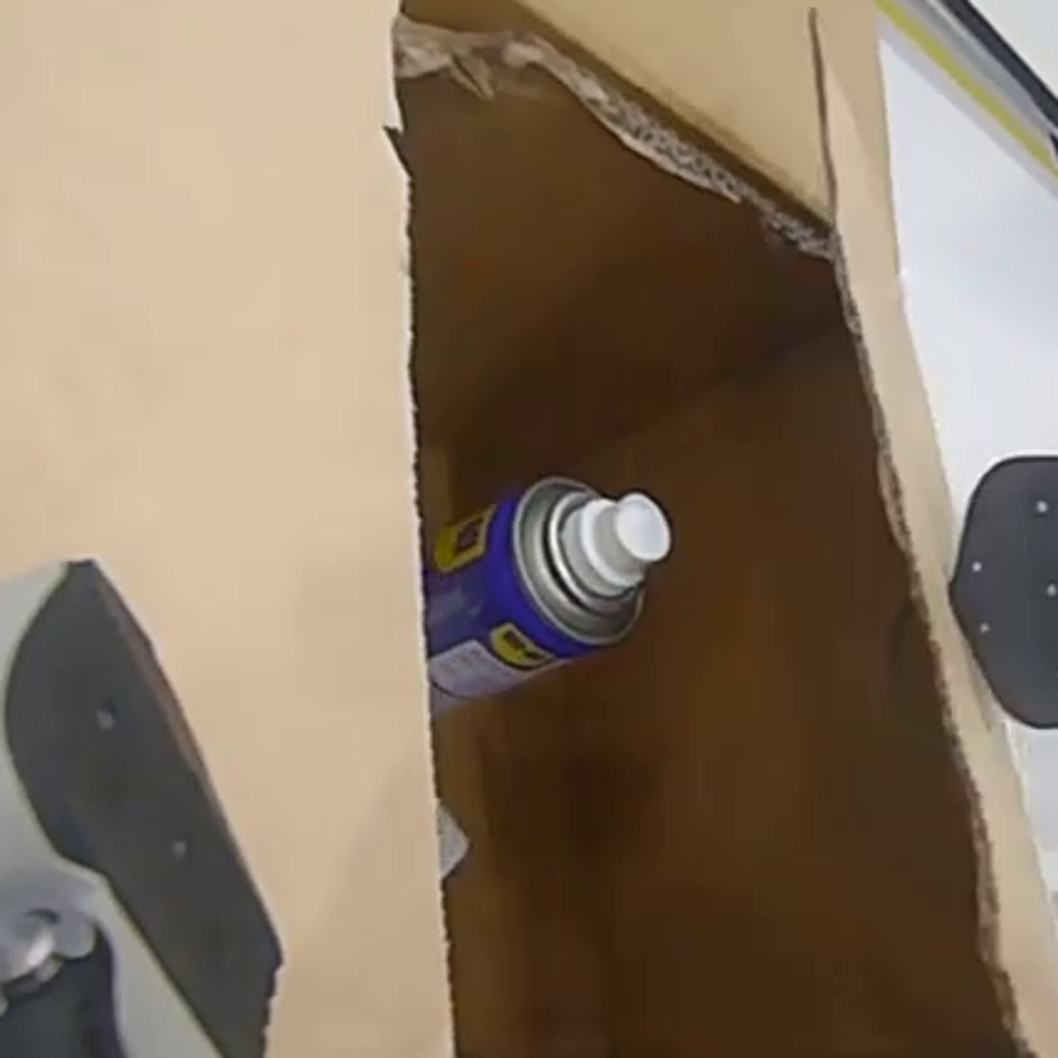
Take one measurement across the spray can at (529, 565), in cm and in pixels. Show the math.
Actual span ≈ 4.4 cm
Edges: (499, 499), (574, 661)
Span in the image = sqrt((574 - 499)^2 + (661 - 499)^2) = 179 px
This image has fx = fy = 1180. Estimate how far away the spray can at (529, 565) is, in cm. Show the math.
Depth = focal length * actual span / span in the image = 1180 * 4.4 / 179 = 29.0 cm
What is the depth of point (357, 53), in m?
0.197
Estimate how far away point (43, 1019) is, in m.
0.071
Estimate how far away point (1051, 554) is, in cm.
25.3
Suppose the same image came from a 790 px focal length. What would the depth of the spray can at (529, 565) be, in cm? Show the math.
Depth = focal length * actual span / span in the image = 790 * 4.4 / 179 = 19.4 cm
